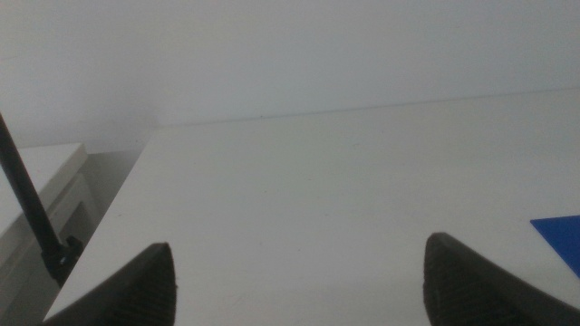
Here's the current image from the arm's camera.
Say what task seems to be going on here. Unclear; the gripper is over a mostly bare surface.
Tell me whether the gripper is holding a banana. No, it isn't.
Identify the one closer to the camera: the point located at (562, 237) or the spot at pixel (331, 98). the point located at (562, 237)
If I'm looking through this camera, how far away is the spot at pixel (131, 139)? around 64.9 centimetres
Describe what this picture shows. A mostly bare white surface stands against a pale wall, with two dark gripper fingers at the bottom, a dark pole on the left and part of something flat and blue at the right edge.
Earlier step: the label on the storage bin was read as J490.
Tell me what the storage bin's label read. The storage bin's label read J490.
